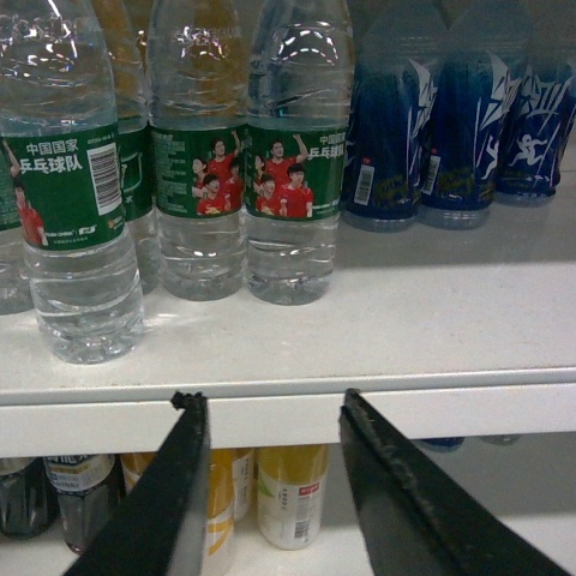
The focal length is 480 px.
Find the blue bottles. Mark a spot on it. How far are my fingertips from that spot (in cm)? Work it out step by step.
Where the fingertips would meet: pixel (271, 408), depth: about 10.1 cm
Blue bottles: pixel (456, 120), depth: about 42.0 cm
Forward = object depth - fingertip depth = 42.0 - 10.1 = 31.9 cm
Right of the fingertips: about 19.2 cm
Down from the fingertips: about -18.2 cm
Distance = sqrt(forward^2 + right^2 + down^2) = sqrt(31.9^2 + 19.2^2 + (-18.2)^2) = 41.4 cm
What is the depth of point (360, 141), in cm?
43.3
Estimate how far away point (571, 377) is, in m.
0.273
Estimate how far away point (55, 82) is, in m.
0.207
